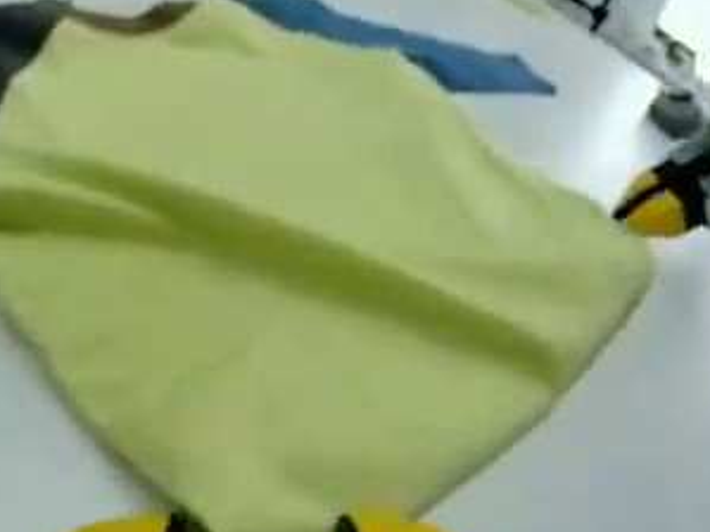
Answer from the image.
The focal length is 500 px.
1. I want to know how far the spot at pixel [181, 279] is from the camera.
Around 16.3cm.
2. Which of the two, the spot at pixel [449, 305] or the spot at pixel [378, 414], is further from the camera?
The spot at pixel [449, 305], by depth.
3. Along the viewing direction, how far away is the spot at pixel [635, 385]?
I'd say 24.0cm.
4. Find the distance between the spot at pixel [449, 305] and the spot at pixel [378, 414].
Just about 5.8cm.
5. How far into the scene is the spot at pixel [326, 340], counting from the camera?
The depth is 17.0cm.
6. How far from the camera would you say the spot at pixel [41, 416] is?
12.0cm or so.
7. Depth reading at the spot at pixel [540, 376]?
The camera is 20.1cm from the spot at pixel [540, 376].
